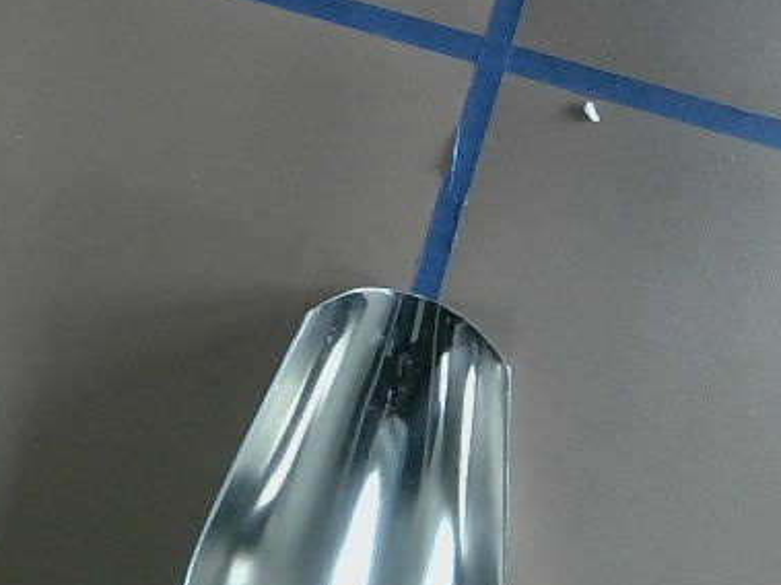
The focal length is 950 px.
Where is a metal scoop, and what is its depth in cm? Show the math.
Position in the image: (349, 559)
Edge pixels: (226, 483), (506, 489)
Size in the image = sqrt((506 - 226)^2 + (489 - 483)^2) = 280 px
Actual size: about 9.3 cm
Distance = focal length * actual size / size in the image = 950 * 9.3 / 280 = 31.6 cm
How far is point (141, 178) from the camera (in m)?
0.335
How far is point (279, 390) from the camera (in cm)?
31.1
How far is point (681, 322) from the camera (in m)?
0.332
